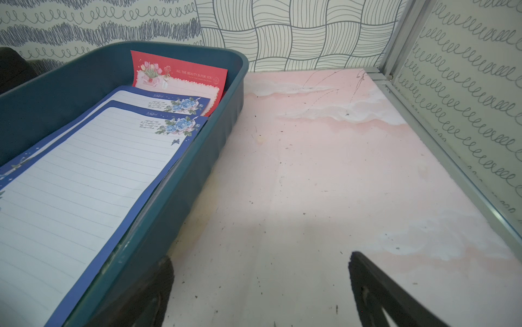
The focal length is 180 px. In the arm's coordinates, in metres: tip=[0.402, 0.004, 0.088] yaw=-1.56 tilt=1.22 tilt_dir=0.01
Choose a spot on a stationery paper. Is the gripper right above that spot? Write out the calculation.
Stationery paper: pixel (162, 74)
Where the gripper would land: (260, 291)
Gap right in the picture ≈ -0.165 m
Gap up in the picture ≈ 0.280 m
Picture right, in the arm's axes = (cos(yaw), sin(yaw)) = (cos(-1.56), sin(-1.56)) = (0.011, -1.000)
Picture up, in the arm's axes = (-sin(yaw), cos(yaw)) = (1.000, 0.011)
Move = gap right × picture right + gap up × picture up = -0.165 × (0.011, -1.000) + 0.280 × (1.000, 0.011) = (0.278, 0.168) m
New position = tip + move = (0.402, 0.004) + (0.278, 0.168) = (0.680, 0.172) m
Length of the move = √(0.278² + 0.168²) = 0.325 m
Lined up (within 0.02 m)? 0.325 ≥ 0.02, so no
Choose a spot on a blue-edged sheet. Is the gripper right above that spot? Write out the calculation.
Blue-edged sheet: pixel (78, 185)
Where the gripper would land: (260, 291)
Gap right in the picture ≈ -0.199 m
Gap up in the picture ≈ 0.089 m
Picture right, in the arm's axes = (cos(yaw), sin(yaw)) = (cos(-1.56), sin(-1.56)) = (0.011, -1.000)
Picture up, in the arm's axes = (-sin(yaw), cos(yaw)) = (1.000, 0.011)
Move = gap right × picture right + gap up × picture up = -0.199 × (0.011, -1.000) + 0.089 × (1.000, 0.011) = (0.087, 0.200) m
New position = tip + move = (0.402, 0.004) + (0.087, 0.200) = (0.489, 0.204) m
Length of the move = √(0.087² + 0.200²) = 0.218 m
Lined up (within 0.02 m)? 0.218 ≥ 0.02, so no
